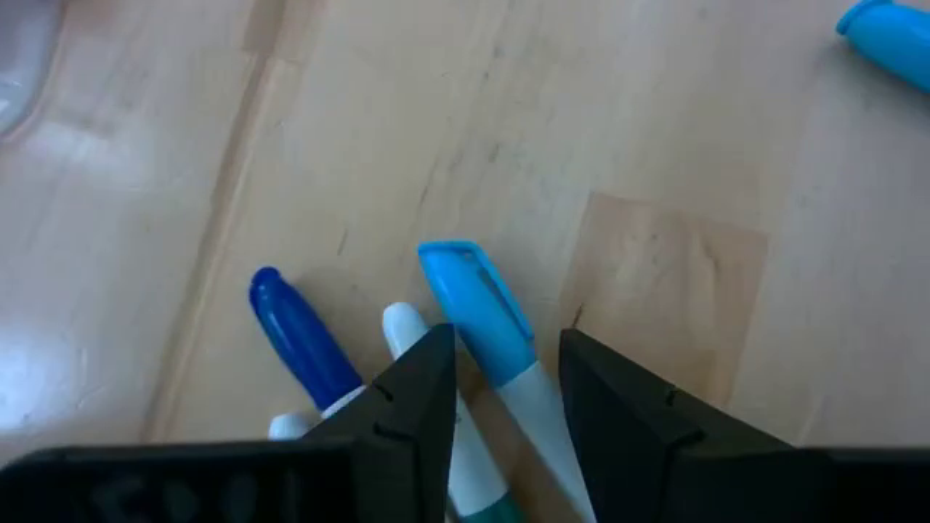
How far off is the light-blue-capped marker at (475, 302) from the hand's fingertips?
It's 1.4 centimetres.
